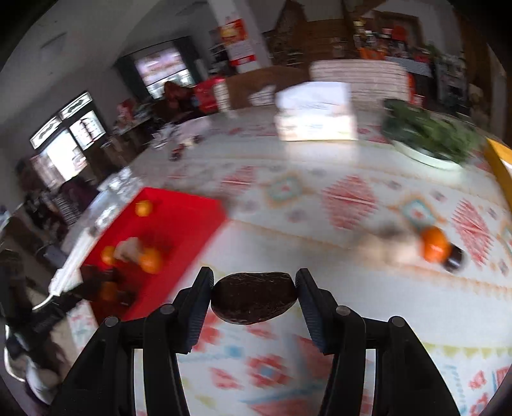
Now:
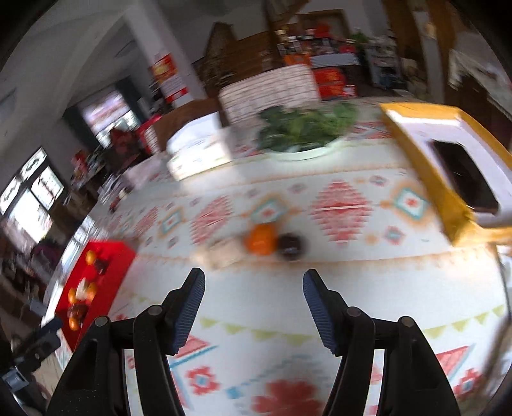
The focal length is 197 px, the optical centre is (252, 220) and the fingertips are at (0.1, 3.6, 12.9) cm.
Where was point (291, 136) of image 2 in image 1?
[427, 139]
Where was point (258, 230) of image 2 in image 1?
[433, 234]
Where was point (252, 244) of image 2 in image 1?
[427, 248]
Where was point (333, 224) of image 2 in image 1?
[471, 243]
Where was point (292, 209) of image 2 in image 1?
[439, 217]
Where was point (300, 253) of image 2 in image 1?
[460, 267]
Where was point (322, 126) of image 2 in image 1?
[455, 142]
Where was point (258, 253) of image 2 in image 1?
[427, 258]
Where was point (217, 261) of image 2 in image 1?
[393, 259]
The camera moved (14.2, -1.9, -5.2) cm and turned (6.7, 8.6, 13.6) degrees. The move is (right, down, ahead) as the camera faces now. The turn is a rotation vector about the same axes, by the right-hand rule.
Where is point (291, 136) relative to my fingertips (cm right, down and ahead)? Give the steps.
In image 1: (427, 139)
Lens distortion: too large to triangulate
Depth by eye ≈ 29.8 cm
Right of the camera ≈ 6.3 cm
Down from the camera ≈ -13.8 cm
Offset = (right, down, depth) - fingertips = (6.3, -13.8, 29.8) - (0.1, 3.6, 12.9) = (6.2, -17.4, 16.9) cm
Between the fingers? no
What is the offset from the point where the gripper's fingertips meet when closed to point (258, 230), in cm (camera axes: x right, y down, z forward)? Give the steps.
In image 1: (433, 234)
Lens distortion: too large to triangulate
Depth by eye ≈ 19.5 cm
Right of the camera = (x - centre x) · depth / focal length = (258 - 252) · 19.5 / 197 = 0.6 cm
Down from the camera = (y - centre y) · depth / focal length = (230 - 220) · 19.5 / 197 = 1.0 cm
Offset = (right, down, depth) - fingertips = (0.6, 1.0, 19.5) - (0.1, 3.6, 12.9) = (0.5, -2.6, 6.6) cm
Between the fingers? no
